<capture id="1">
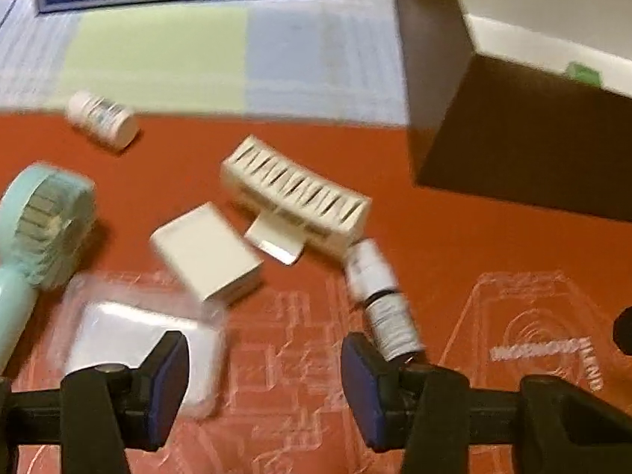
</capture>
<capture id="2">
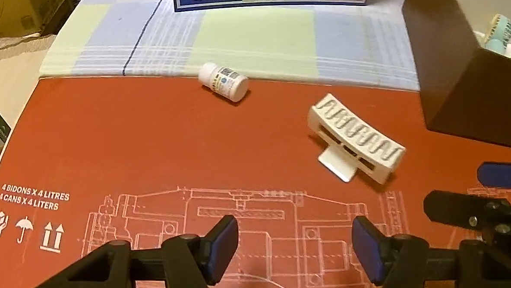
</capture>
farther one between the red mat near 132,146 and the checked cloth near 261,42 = The checked cloth
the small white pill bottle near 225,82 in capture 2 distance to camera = 30 cm
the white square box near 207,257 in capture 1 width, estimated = 6 cm
